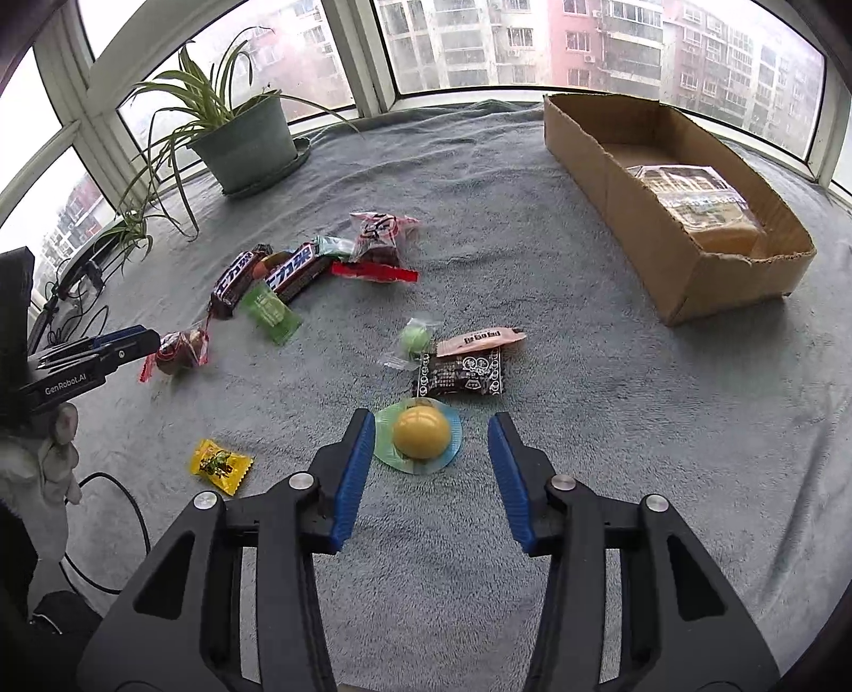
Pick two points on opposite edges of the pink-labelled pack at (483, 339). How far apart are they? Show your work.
True span ≈ 5.0 cm
Edge pixels: (435, 349), (522, 332)
Span in the image = √((522 - 435)² + (349 - 332)²) = 89 px
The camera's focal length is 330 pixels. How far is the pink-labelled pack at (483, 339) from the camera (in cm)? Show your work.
Distance = focal length × true span / span in the image = 330 × 5.0 / 89 = 18.5 cm
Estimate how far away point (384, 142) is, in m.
0.37
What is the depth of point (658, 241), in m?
0.15
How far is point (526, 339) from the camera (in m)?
0.18
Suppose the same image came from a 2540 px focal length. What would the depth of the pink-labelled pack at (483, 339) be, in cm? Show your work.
Distance = focal length × true span / span in the image = 2540 × 5.0 / 89 = 142.7 cm
